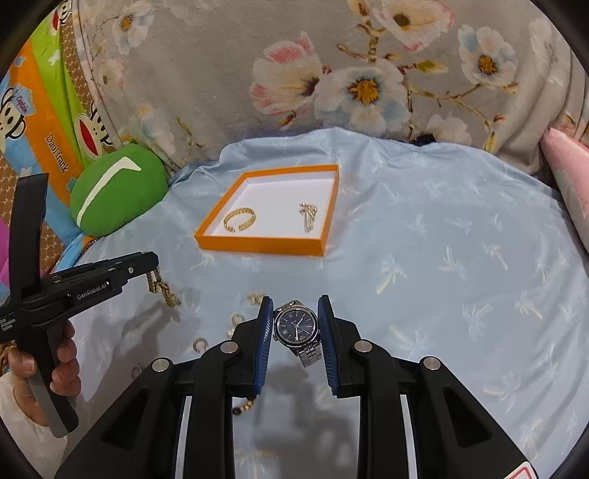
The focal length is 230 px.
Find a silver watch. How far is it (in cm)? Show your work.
Pixel: (295, 321)
Edges: (286, 347), (315, 314)
Apparent span = √((315 - 286)² + (347 - 314)²) = 44 px
True span ≈ 2.3 cm
Depth = focal length × true span / apparent span = 230 × 2.3 / 44 = 12.0 cm
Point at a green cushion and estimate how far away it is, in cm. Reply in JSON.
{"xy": [125, 182], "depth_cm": 51.3}
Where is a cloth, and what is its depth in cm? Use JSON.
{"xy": [452, 257], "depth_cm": 24.9}
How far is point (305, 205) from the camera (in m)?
0.38
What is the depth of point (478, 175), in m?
0.35
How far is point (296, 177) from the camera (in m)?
0.45
